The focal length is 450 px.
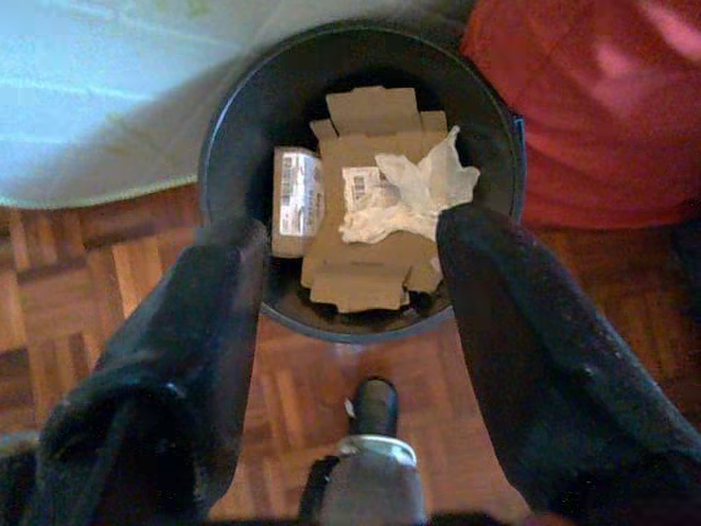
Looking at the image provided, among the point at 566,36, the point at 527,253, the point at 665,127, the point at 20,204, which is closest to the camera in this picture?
the point at 527,253

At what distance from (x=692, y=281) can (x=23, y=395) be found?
101.5 centimetres

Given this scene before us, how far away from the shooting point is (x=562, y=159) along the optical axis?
426 mm

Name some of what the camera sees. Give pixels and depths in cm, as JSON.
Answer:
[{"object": "crumpled white paper", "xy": [411, 197], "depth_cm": 49.4}, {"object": "black bin", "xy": [236, 132], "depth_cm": 43.0}]

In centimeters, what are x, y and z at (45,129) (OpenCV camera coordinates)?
(-30.4, -13.3, 44.0)

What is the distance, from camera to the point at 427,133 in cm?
47.8

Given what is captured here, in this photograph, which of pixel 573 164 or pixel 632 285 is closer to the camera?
pixel 573 164

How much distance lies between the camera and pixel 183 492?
0.205 feet

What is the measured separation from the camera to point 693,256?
1.947ft

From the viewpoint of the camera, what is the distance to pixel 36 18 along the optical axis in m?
0.302

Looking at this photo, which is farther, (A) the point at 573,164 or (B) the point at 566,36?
(A) the point at 573,164

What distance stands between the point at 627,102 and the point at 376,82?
23.0 cm

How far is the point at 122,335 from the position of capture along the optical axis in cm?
6.1

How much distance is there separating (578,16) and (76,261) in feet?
2.411

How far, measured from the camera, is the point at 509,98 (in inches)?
14.57

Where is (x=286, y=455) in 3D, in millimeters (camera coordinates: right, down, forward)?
(-93, 289, 659)

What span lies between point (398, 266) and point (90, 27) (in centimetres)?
33.9

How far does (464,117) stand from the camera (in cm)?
42.7
